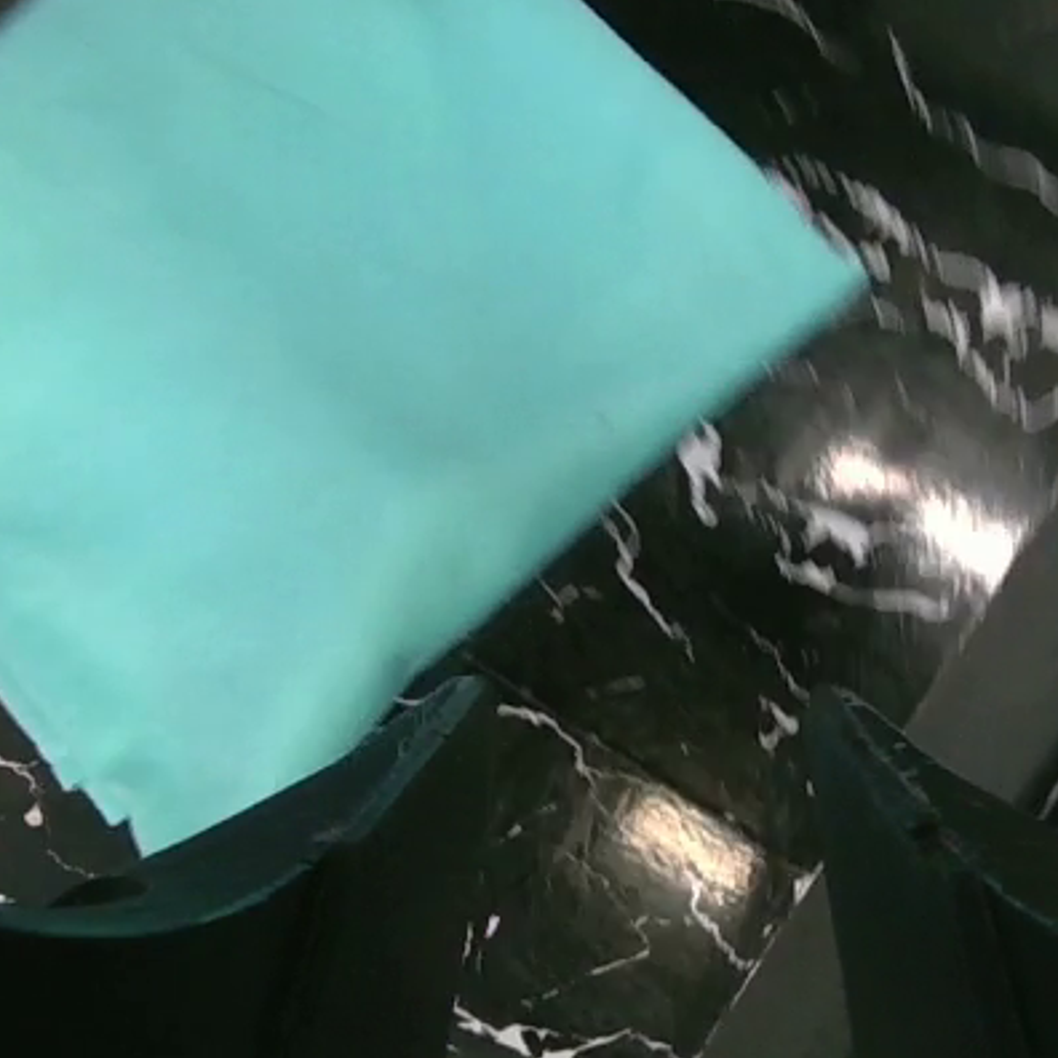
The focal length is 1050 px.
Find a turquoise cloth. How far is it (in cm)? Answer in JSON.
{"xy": [300, 268], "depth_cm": 24.4}
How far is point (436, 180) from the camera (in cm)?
24.4
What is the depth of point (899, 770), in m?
0.110
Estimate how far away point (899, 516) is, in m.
0.254
